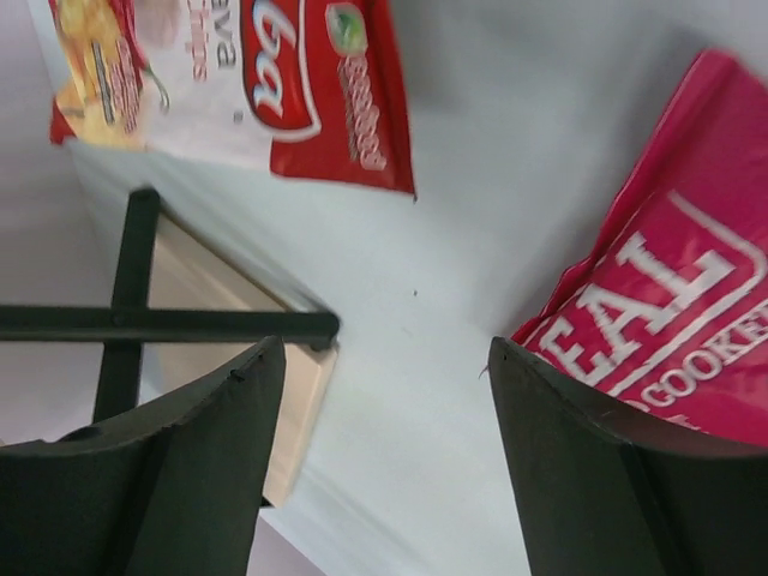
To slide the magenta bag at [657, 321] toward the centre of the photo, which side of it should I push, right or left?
Right.

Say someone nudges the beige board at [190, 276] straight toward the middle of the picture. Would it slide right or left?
Right.

